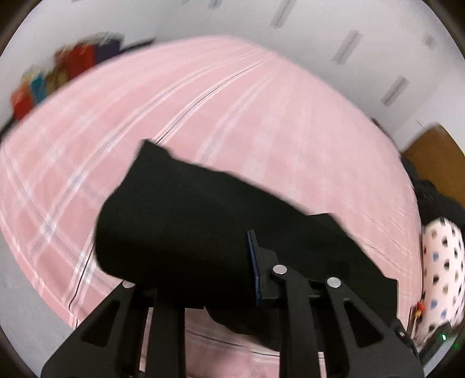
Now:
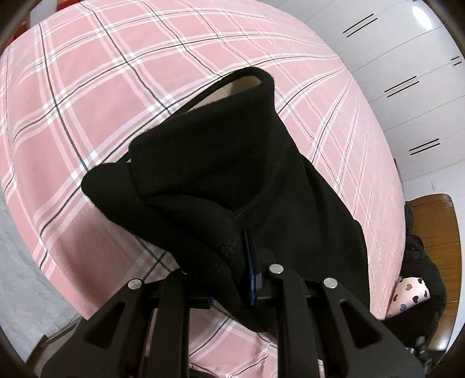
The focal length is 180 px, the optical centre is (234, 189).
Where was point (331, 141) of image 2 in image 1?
[276, 153]
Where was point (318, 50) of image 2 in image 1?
[249, 59]
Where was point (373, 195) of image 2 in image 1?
[349, 175]
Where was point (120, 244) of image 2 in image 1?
hidden
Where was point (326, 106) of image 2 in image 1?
[264, 119]
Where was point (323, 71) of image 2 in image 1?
[257, 80]
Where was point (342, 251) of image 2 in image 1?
[314, 254]
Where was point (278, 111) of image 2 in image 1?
[207, 159]
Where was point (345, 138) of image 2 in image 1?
[294, 139]
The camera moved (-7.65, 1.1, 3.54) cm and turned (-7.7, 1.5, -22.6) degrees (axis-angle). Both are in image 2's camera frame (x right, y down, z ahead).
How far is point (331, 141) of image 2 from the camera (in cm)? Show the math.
Same point in image 1: (276, 153)
Lens distortion: too large to triangulate
Estimated depth ≈ 28.0 cm
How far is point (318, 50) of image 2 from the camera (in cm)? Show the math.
Same point in image 1: (249, 59)
Lens distortion: too large to triangulate
Estimated depth ≈ 53.7 cm
